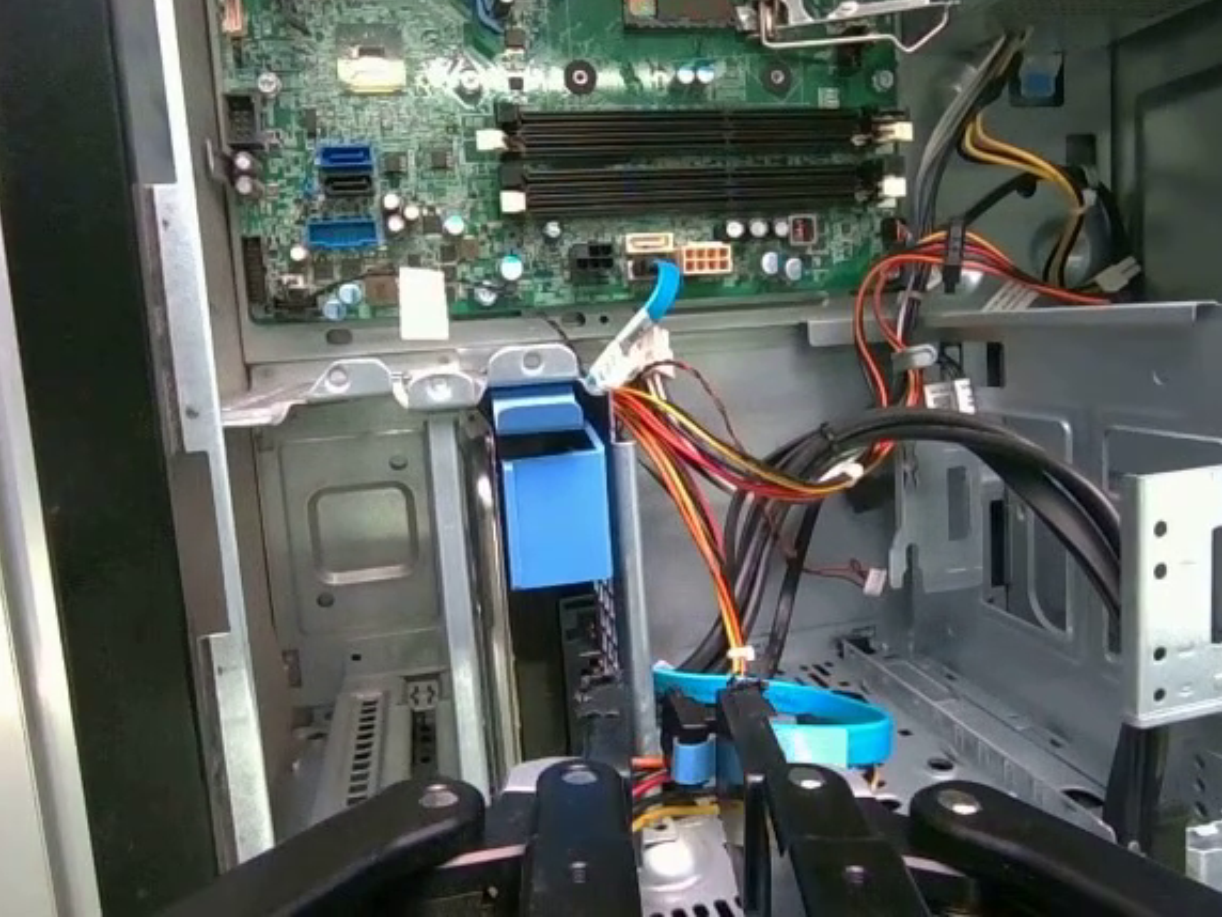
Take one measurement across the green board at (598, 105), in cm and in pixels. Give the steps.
Actual size ≈ 23.4 cm
Endpoints: (257, 105), (894, 105)
Size in the image = 894 − 257 = 637 px
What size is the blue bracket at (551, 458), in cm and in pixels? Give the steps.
Actual size ≈ 4.0 cm
Endpoints: (543, 384), (565, 584)
Size in the image = √((565 − 543)² + (584 − 384)²) = 201 px
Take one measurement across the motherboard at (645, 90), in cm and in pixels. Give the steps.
Actual size ≈ 24.6 cm
Endpoints: (220, 109), (895, 79)
Size in the image = √((895 − 220)² + (109 − 79)²) = 676 px
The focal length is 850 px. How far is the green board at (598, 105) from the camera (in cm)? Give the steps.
Distance from the camera = focal length × actual size ÷ size in the image = 850 × 23.4 ÷ 637 = 31.2 cm
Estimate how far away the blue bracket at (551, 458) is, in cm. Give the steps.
Distance from the camera = focal length × actual size ÷ size in the image = 850 × 4.0 ÷ 201 = 16.9 cm
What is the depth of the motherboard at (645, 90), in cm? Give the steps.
Distance from the camera = focal length × actual size ÷ size in the image = 850 × 24.6 ÷ 676 = 30.9 cm
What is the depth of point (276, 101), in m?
0.28
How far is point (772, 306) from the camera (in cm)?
33.7
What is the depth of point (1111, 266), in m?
0.35
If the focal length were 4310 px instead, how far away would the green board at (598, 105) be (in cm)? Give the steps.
Distance from the camera = focal length × actual size ÷ size in the image = 4310 × 23.4 ÷ 637 = 158.3 cm
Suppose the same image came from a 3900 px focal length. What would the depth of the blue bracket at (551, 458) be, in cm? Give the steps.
Distance from the camera = focal length × actual size ÷ size in the image = 3900 × 4.0 ÷ 201 = 77.6 cm
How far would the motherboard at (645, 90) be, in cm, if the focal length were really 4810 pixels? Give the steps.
Distance from the camera = focal length × actual size ÷ size in the image = 4810 × 24.6 ÷ 676 = 175.0 cm
